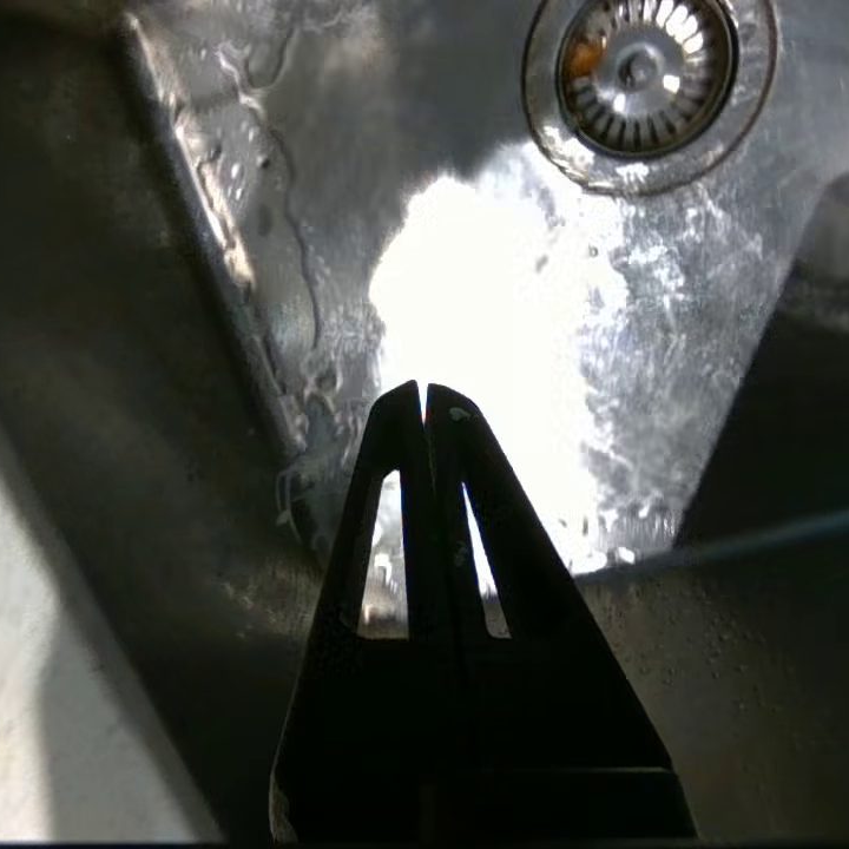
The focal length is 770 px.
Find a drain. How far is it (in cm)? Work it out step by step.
Position in the image: (647, 68)
Edges: (525, 96), (763, 96)
Apparent size = 763 - 525 = 238 px
True size ≈ 11.6 cm
Distance = focal length · true size / apparent size = 770 · 11.6 / 238 = 37.5 cm
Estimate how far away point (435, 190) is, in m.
0.406
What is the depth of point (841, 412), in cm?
41.7
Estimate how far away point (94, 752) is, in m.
0.255
